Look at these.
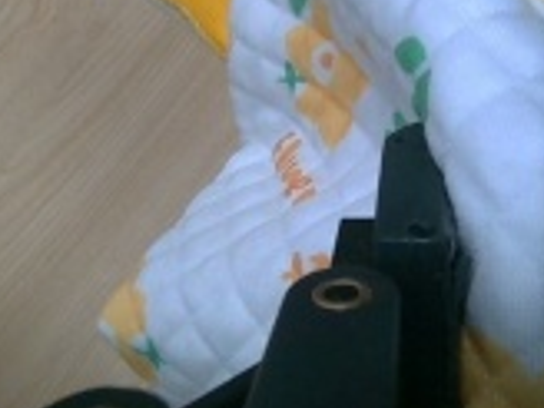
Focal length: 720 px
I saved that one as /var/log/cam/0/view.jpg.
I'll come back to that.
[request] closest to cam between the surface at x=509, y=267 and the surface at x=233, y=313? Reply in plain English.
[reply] When the surface at x=509, y=267 and the surface at x=233, y=313 are compared by distance to the camera, the closer is the surface at x=509, y=267.
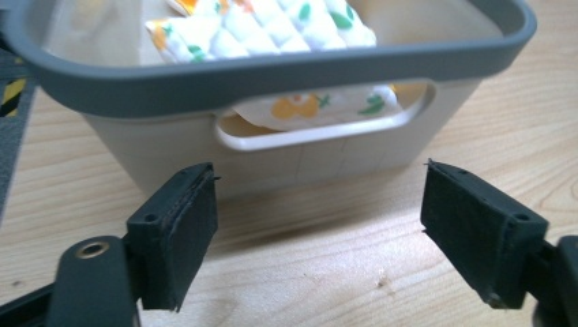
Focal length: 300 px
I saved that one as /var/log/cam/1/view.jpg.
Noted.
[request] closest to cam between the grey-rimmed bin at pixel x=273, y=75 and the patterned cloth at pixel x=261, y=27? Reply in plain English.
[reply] Checking the grey-rimmed bin at pixel x=273, y=75 against the patterned cloth at pixel x=261, y=27, the one with less depth is the grey-rimmed bin.
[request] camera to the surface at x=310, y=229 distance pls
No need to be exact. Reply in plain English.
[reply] The surface at x=310, y=229 is at a depth of 15 cm.
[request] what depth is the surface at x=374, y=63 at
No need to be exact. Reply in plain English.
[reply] The range from the camera to the surface at x=374, y=63 is 10 cm.
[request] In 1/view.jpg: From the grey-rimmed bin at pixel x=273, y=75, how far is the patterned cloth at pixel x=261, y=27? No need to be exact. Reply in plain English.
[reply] The straight-line distance between the grey-rimmed bin at pixel x=273, y=75 and the patterned cloth at pixel x=261, y=27 is 5 cm.
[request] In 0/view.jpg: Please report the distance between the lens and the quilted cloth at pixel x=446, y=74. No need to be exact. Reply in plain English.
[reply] The quilted cloth at pixel x=446, y=74 lies at roughly 9 cm from the camera.
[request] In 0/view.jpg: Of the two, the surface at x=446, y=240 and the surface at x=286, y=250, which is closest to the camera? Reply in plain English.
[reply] In the comparison between the surface at x=446, y=240 and the surface at x=286, y=250, the closer to the camera is the surface at x=446, y=240.
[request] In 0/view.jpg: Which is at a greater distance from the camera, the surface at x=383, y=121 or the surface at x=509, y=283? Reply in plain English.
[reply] Seen from the camera, of the surface at x=383, y=121 and the surface at x=509, y=283 the further one is the surface at x=383, y=121.
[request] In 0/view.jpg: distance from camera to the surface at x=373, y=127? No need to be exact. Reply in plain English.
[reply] The depth at the surface at x=373, y=127 is 12 cm.
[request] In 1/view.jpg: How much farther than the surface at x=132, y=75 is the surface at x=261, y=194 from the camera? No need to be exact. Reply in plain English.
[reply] From the camera, the surface at x=261, y=194 is more distant than the surface at x=132, y=75 by 8 cm.
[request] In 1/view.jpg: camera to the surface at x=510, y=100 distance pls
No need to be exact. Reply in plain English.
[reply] The depth of the surface at x=510, y=100 is 23 cm.
